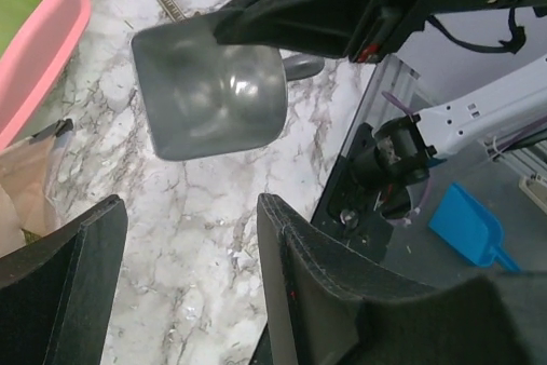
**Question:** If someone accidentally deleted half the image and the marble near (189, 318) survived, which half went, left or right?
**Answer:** right

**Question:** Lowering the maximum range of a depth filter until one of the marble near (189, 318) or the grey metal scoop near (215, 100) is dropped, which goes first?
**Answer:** the marble

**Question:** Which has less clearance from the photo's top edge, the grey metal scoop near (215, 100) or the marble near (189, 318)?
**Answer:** the grey metal scoop

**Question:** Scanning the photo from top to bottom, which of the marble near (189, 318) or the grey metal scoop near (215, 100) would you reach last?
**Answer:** the marble

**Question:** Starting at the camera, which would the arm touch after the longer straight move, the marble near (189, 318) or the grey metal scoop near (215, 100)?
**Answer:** the marble

